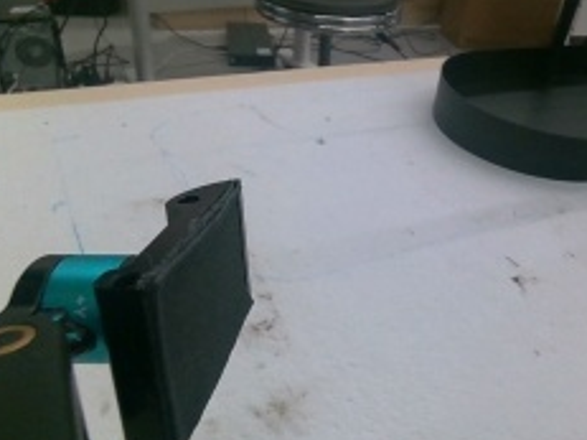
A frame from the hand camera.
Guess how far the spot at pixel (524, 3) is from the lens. From where the picture was taken, the spot at pixel (524, 3) is about 97.9 inches away.
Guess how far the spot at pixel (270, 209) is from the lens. From where the picture was taken, the spot at pixel (270, 209) is about 11.3 inches away.
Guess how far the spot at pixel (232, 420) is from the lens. From where the picture was taken, the spot at pixel (232, 420) is about 7.4 inches away.
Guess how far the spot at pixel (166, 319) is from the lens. From where the picture was taken, the spot at pixel (166, 319) is about 3.0 inches away.
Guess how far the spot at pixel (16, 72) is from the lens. From where the picture was taken, the spot at pixel (16, 72) is about 60.0 inches away.
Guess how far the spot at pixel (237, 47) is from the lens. From where the picture was taken, the spot at pixel (237, 47) is about 89.1 inches away.
